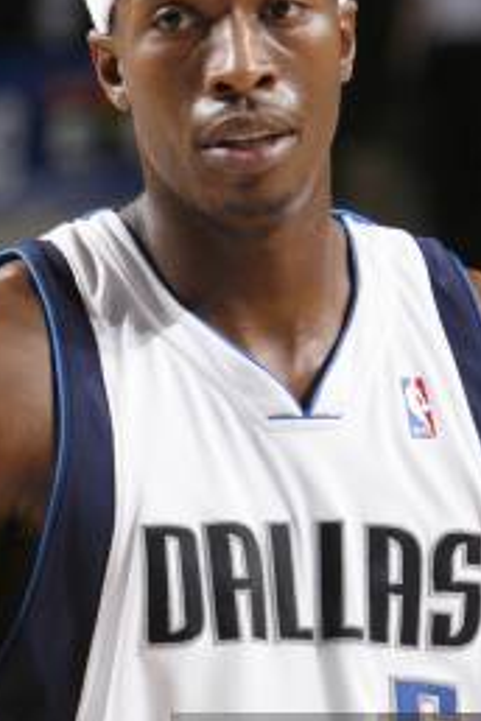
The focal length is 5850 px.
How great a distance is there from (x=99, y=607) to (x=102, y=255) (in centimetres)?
55

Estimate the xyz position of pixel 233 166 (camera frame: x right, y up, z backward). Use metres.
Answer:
(-0.01, 0.18, -5.57)

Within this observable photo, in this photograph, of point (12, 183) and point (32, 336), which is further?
point (12, 183)

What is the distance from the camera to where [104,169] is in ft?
76.0

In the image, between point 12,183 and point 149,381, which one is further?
point 12,183

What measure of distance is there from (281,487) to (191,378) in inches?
6.6

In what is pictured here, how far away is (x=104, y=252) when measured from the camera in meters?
5.75

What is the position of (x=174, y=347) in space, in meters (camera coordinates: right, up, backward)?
(-0.06, 0.01, -5.60)

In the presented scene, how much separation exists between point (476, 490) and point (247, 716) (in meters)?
0.38

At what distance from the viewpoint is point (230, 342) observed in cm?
566

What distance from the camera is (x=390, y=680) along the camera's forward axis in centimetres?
536

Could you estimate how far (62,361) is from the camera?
17.7ft

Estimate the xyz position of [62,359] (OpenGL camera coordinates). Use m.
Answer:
(-0.16, 0.00, -5.41)

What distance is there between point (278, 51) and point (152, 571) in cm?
55

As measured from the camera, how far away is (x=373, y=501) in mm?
5454

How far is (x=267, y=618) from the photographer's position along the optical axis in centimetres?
532

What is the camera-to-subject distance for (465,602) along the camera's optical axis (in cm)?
544

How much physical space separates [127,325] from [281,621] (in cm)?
41

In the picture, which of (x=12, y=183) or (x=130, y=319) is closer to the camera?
(x=130, y=319)

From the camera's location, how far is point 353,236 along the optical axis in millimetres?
5977

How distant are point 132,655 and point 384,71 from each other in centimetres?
2386
